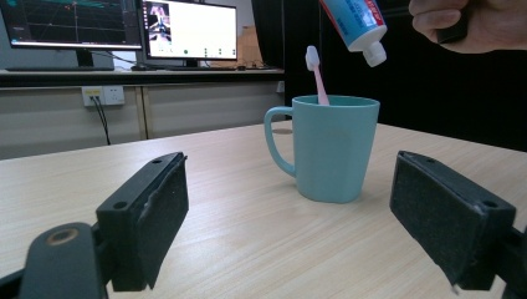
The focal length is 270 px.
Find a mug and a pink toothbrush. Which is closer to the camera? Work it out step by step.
Mug: at (329, 146), depth ≈ 25.3 cm
Pink toothbrush: at (317, 75), depth ≈ 31.9 cm
Compare the depths: 25.3 < 31.9
Closer: mug
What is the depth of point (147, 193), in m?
0.07
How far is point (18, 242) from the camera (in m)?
0.21
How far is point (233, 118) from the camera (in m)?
1.75
